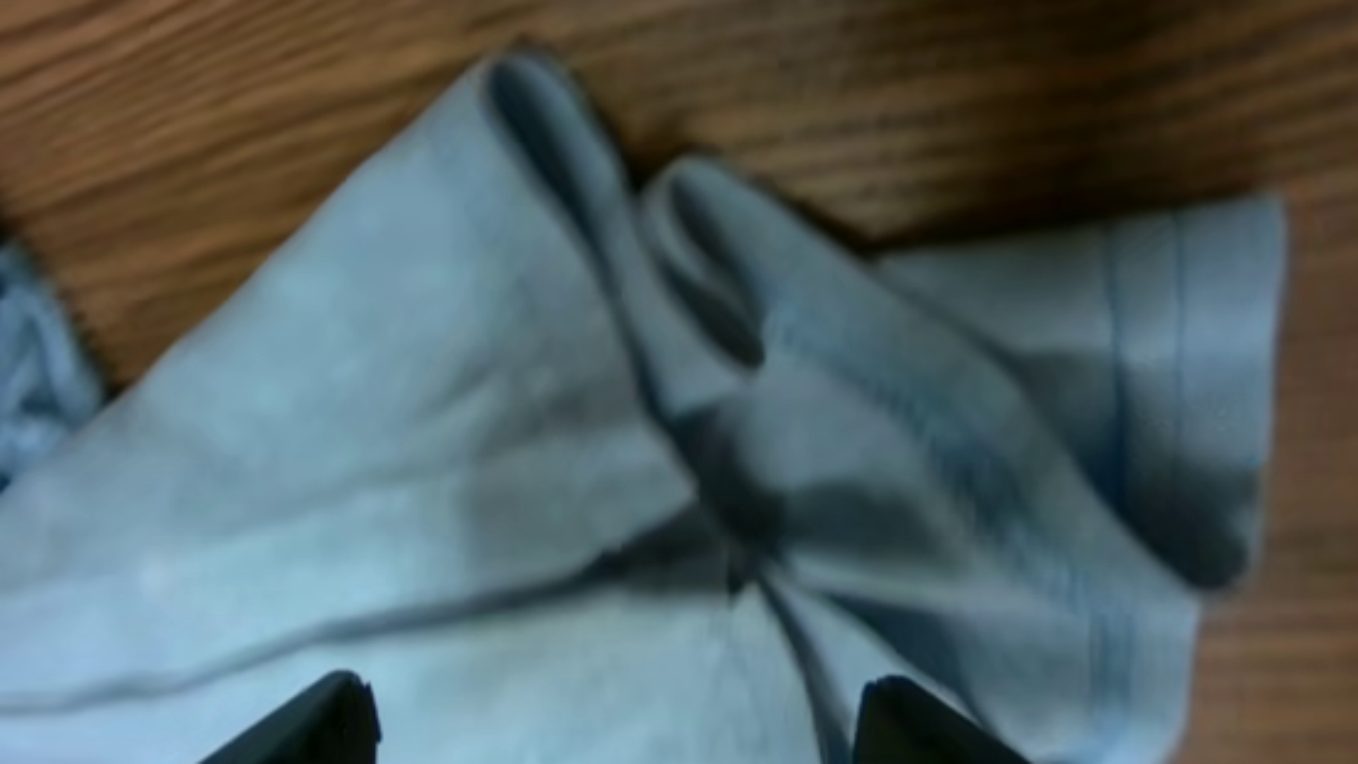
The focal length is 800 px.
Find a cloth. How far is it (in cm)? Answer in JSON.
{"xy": [607, 465], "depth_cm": 11.0}
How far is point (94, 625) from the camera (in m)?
0.147
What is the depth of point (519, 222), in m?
0.102
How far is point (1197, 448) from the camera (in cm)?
9.8
